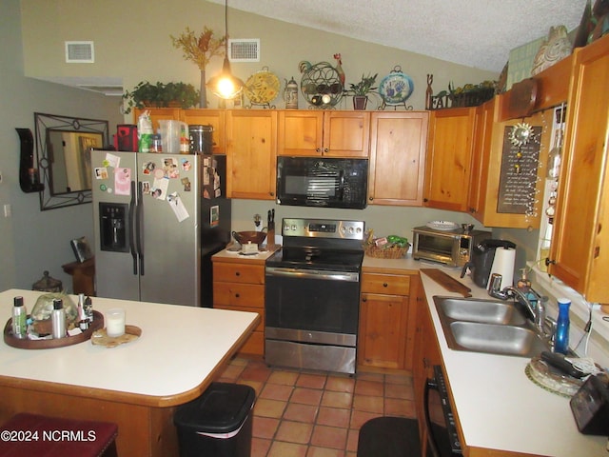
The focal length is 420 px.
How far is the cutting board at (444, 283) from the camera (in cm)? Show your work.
Endpoints: (423, 268), (470, 297)
Real size ≈ 36.7 cm
Size in the image = √((470 - 423)² + (297 - 268)²) = 55 px
Depth = focal length · real size / size in the image = 420 · 36.7 / 55 = 280.3 cm
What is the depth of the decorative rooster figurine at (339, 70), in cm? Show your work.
Endpoints: (336, 53), (343, 87)
Real size ≈ 28.0 cm
Size in the image = √((343 - 336)² + (87 - 53)²) = 35 px
Depth = focal length · real size / size in the image = 420 · 28.0 / 35 = 336.0 cm
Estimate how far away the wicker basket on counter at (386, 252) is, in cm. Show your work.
Endpoints: (364, 252), (407, 252)
Real size ≈ 34.8 cm
Size in the image = 407 - 364 = 43 px
Depth = focal length · real size / size in the image = 420 · 34.8 / 43 = 339.9 cm
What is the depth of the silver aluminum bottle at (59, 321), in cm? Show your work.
Endpoints: (57, 298), (59, 338)
Real size ≈ 16.3 cm
Size in the image = √((59 - 57)² + (338 - 298)²) = 40 px
Depth = focal length · real size / size in the image = 420 · 16.3 / 40 = 171.2 cm
